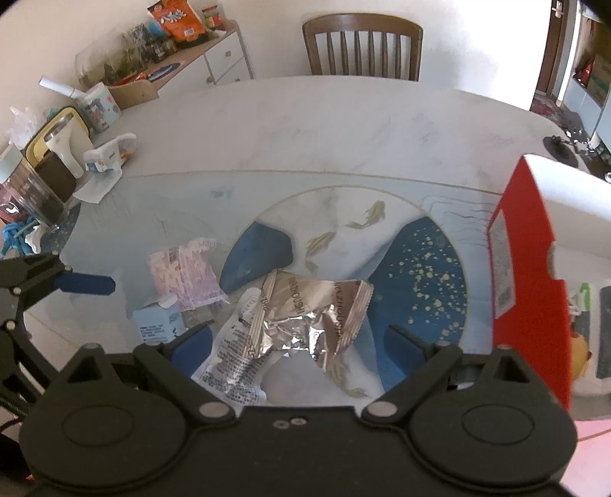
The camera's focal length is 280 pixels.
* **measured distance the point at 409,205 to the point at 356,259 (cm):** 8.7
* **d(the point at 500,161, the red box located at 523,291) (cm):** 22.7
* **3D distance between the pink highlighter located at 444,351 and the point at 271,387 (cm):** Not in view
